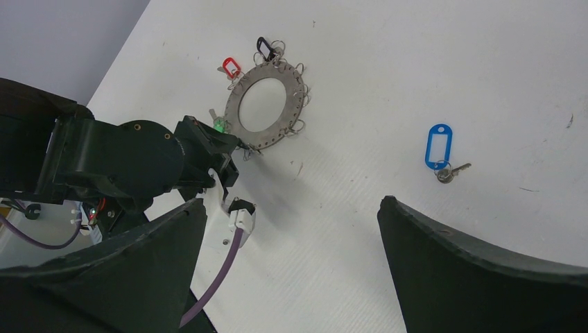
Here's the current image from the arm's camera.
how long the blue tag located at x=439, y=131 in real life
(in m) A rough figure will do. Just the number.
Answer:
0.05
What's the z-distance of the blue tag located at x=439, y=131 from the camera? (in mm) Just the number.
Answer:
309
